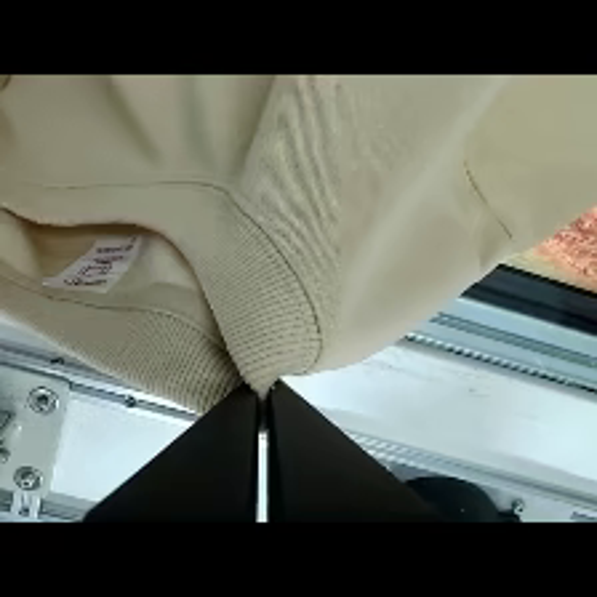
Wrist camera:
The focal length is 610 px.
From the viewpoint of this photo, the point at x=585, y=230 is 36 centimetres away.
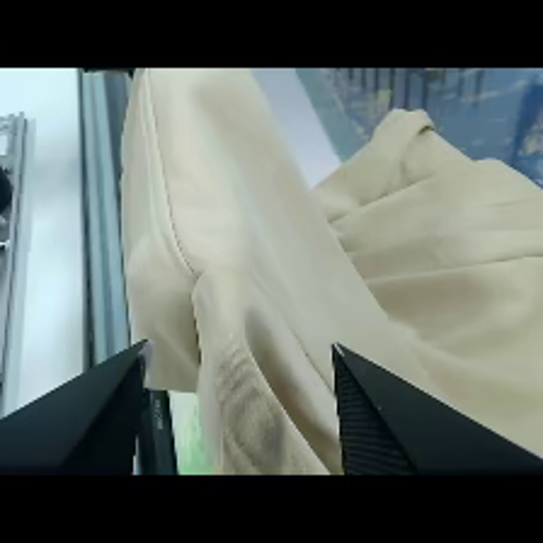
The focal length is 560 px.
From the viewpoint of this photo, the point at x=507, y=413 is 39 centimetres away.
